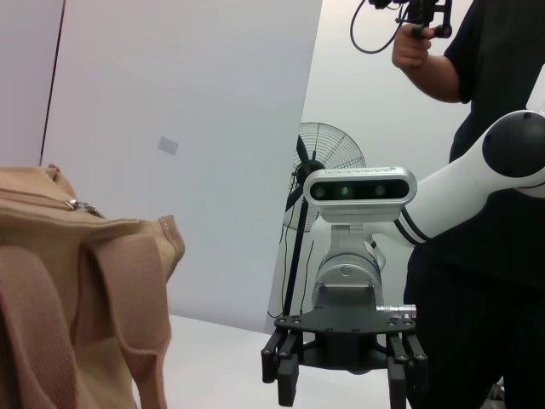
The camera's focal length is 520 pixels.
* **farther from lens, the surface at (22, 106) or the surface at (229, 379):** surface at (22, 106)
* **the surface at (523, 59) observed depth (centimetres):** 78.5
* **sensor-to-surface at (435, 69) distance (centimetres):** 96.4
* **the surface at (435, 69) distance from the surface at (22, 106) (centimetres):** 70.5
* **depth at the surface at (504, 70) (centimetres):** 81.5
